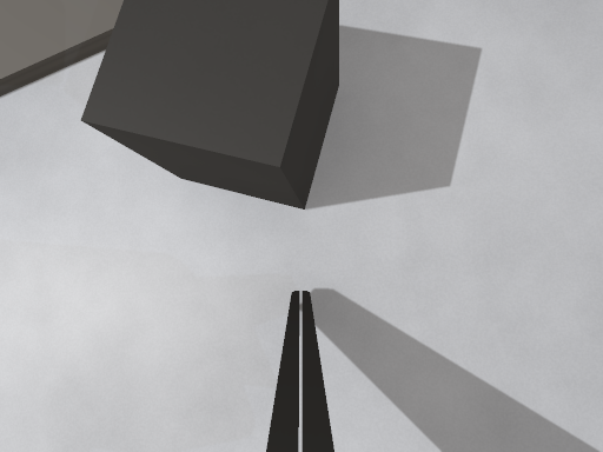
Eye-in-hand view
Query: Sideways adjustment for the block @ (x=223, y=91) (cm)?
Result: About 1.8cm left.
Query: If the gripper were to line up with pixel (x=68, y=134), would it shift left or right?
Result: Looks like left.
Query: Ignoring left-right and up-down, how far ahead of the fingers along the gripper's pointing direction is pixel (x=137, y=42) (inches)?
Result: About 0.5in.
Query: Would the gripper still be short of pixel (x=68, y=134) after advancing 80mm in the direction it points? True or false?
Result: false
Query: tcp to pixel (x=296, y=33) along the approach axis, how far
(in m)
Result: I'd say 0.008m.
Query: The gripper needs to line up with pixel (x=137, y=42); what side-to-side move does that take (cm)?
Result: About 4.1cm left.
